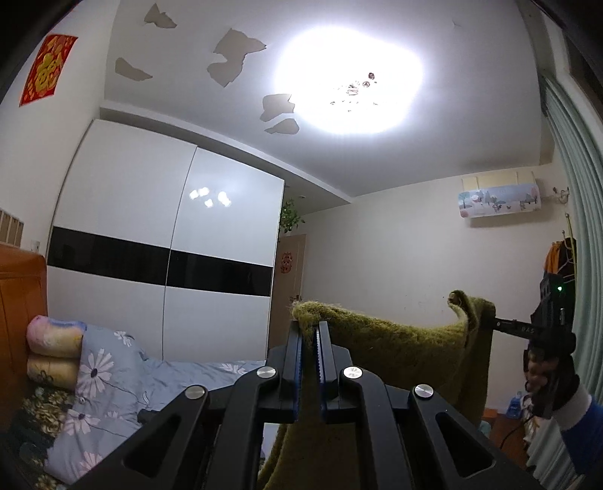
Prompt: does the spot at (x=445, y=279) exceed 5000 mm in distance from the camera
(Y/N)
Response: N

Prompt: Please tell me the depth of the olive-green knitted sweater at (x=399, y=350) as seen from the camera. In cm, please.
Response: 11.8 cm

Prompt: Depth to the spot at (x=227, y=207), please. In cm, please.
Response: 196.2 cm

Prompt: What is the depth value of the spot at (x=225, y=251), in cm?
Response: 194.0 cm

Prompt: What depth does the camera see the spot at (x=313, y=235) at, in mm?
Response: 3753 mm

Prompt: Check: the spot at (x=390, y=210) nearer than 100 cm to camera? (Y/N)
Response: N

